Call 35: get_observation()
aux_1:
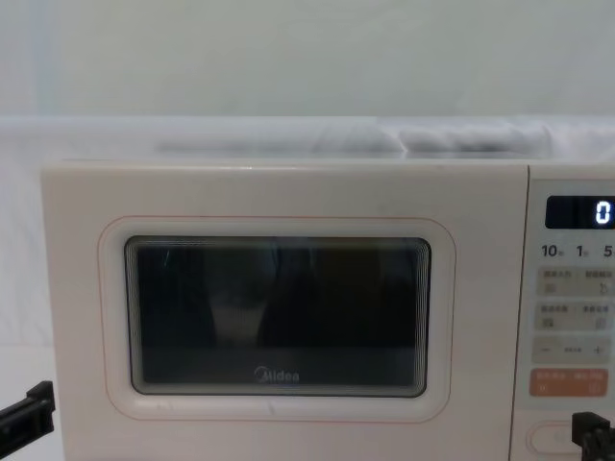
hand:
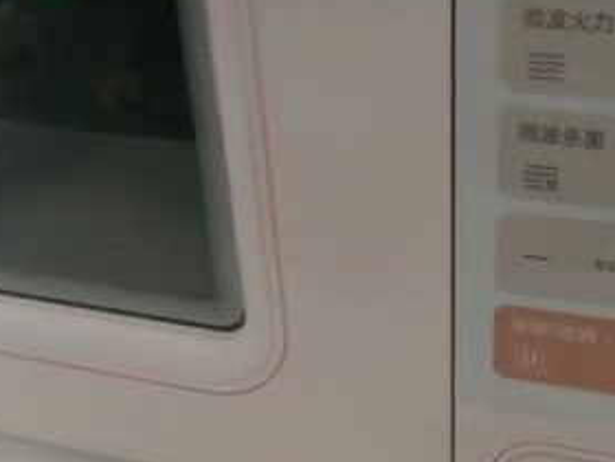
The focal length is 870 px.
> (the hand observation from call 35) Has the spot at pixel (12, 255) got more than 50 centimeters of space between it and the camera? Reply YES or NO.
NO
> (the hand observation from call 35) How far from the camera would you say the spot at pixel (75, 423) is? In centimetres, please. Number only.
30.6
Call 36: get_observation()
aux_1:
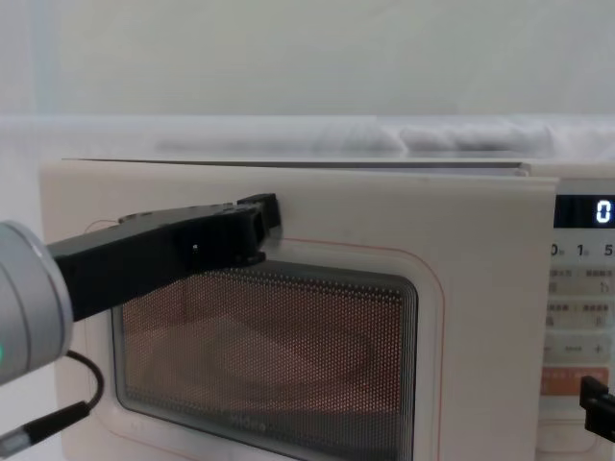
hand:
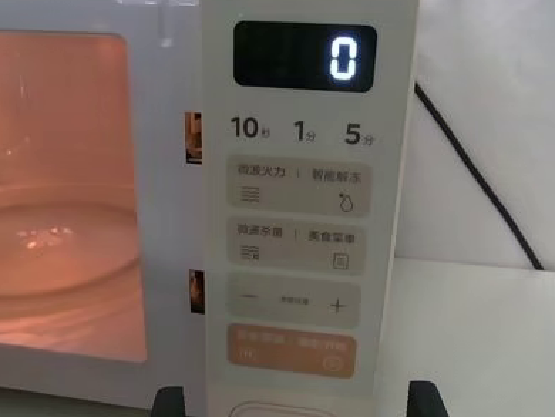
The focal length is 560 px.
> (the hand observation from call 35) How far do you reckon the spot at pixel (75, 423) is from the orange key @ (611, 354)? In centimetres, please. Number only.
18.5
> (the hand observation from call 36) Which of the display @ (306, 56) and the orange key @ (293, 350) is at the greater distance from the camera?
orange key
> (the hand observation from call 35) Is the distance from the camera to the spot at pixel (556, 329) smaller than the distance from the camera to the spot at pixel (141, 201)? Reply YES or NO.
YES
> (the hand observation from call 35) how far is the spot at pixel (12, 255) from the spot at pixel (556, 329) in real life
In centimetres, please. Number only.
16.8
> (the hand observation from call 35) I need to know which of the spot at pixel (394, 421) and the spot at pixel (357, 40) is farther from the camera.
spot at pixel (394, 421)
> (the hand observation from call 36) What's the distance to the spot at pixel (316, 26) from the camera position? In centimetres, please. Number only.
19.9
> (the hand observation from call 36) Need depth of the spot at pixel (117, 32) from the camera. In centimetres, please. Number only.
23.2
